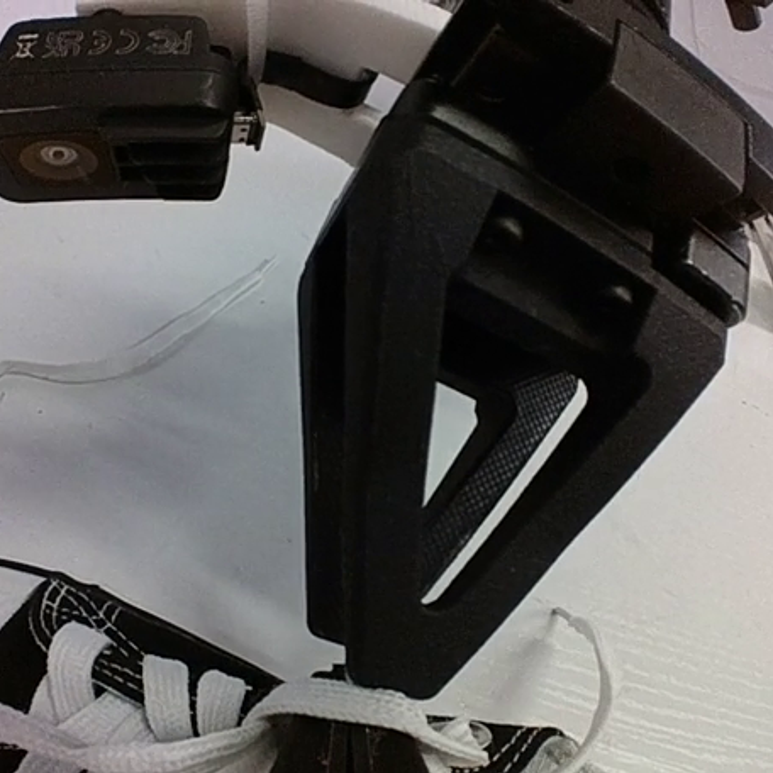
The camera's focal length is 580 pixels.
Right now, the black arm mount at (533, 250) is 3.1 in from the gripper tips.
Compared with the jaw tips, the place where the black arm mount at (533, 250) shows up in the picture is higher.
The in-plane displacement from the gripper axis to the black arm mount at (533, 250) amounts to 1.0 in to the right and 2.9 in up.
